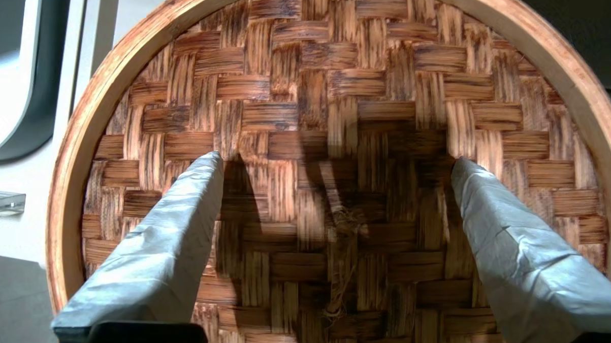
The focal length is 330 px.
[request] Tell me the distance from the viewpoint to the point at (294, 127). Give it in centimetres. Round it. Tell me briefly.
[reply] The point at (294, 127) sits 14 centimetres from the camera.
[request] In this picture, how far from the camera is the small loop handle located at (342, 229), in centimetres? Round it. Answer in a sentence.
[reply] The range from the camera to the small loop handle located at (342, 229) is 14 centimetres.
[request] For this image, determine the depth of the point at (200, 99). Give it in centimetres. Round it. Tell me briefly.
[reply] The depth of the point at (200, 99) is 15 centimetres.
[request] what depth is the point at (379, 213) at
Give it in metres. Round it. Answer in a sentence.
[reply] The estimated depth of the point at (379, 213) from the camera is 0.14 metres.
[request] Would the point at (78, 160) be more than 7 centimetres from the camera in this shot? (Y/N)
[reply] Y
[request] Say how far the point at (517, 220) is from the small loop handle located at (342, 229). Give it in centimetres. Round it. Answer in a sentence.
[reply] The straight-line distance between the point at (517, 220) and the small loop handle located at (342, 229) is 7 centimetres.
